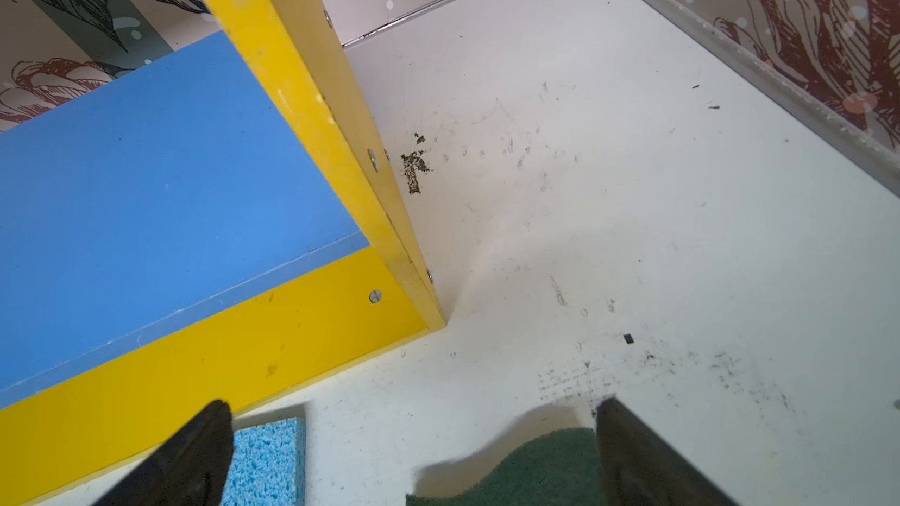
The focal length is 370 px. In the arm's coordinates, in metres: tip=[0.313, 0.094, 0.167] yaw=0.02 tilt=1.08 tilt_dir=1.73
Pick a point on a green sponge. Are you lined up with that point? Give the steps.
Green sponge: at (541, 494)
Where the gripper would land if it went straight down: (475, 448)
Error right in the picture ≈ 0.035 m
Error up in the picture ≈ -0.021 m
Picture right, in the arm's axes = (cos(yaw), sin(yaw)) = (cos(0.02), sin(0.02)) = (1.000, 0.020)
Picture up, in the arm's axes = (-sin(yaw), cos(yaw)) = (-0.020, 1.000)
Move = error right × picture right + error up × picture up = 0.035 × (1.000, 0.020) + (-0.021) × (-0.020, 1.000) = (0.035, -0.020) m
New position = tip + move = (0.313, 0.094) + (0.035, -0.020) = (0.348, 0.074) m
Length of the move = √(0.035² + (-0.020)²) = 0.040 m
Lined up (within 0.02 m)? 0.040 ≥ 0.02, so no
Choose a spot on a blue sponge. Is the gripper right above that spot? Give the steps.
Blue sponge: at (262, 504)
Where the gripper would land if it went straight down: (475, 448)
Error right in the picture ≈ -0.131 m
Error up in the picture ≈ -0.025 m
Picture right, in the arm's axes = (cos(yaw), sin(yaw)) = (cos(0.02), sin(0.02)) = (1.000, 0.020)
Picture up, in the arm's axes = (-sin(yaw), cos(yaw)) = (-0.020, 1.000)
Move = error right × picture right + error up × picture up = -0.131 × (1.000, 0.020) + (-0.025) × (-0.020, 1.000) = (-0.131, -0.028) m
New position = tip + move = (0.313, 0.094) + (-0.131, -0.028) = (0.182, 0.066) m
Length of the move = √((-0.131)² + (-0.028)²) = 0.134 m
Lined up (within 0.02 m)? 0.134 ≥ 0.02, so no
